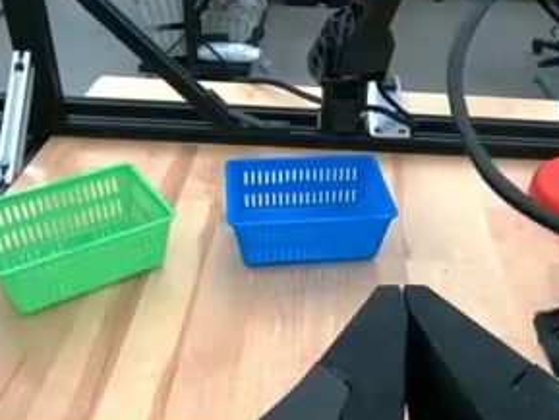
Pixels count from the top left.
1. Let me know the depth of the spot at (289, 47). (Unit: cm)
About 319.1 centimetres from the camera.
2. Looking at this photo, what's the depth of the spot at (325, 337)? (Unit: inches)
Somewhere near 20.0 inches.
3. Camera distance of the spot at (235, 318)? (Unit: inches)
20.8 inches, roughly.
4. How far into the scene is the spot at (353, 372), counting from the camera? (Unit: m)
Estimated at 0.072 metres.
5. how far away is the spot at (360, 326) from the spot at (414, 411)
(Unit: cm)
I'd say 1.5 centimetres.
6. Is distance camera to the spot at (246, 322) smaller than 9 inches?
no
